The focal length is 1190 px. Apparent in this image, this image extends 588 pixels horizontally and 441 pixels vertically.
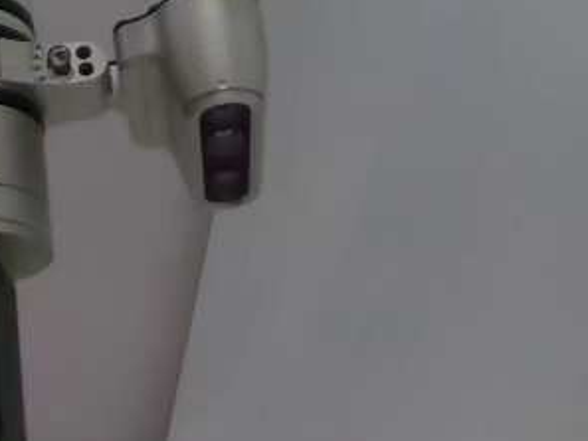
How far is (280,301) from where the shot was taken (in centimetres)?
77.2

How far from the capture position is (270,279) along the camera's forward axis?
784mm

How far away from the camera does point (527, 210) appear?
1.969 ft

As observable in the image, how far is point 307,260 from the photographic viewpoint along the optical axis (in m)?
0.753

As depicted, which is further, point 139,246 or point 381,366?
point 139,246

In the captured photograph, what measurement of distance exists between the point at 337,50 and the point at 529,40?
16.9 centimetres

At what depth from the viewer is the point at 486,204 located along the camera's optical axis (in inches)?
24.62

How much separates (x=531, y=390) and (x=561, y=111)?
0.443ft

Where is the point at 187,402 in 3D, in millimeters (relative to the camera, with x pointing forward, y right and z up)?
(854, -76, -130)

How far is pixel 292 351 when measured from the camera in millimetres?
752

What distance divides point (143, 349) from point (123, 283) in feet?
0.172

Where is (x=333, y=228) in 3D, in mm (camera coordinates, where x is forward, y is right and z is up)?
(733, 24, -5)

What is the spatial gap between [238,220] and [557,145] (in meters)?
0.292

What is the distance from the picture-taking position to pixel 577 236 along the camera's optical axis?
1.873 ft

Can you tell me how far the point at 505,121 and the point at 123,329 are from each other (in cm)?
35.3

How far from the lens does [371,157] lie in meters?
0.712

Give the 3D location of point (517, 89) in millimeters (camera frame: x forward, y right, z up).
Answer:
(616, 113, 67)

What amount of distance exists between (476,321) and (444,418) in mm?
54

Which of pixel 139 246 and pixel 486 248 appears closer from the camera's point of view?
pixel 486 248

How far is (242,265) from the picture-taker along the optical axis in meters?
0.814
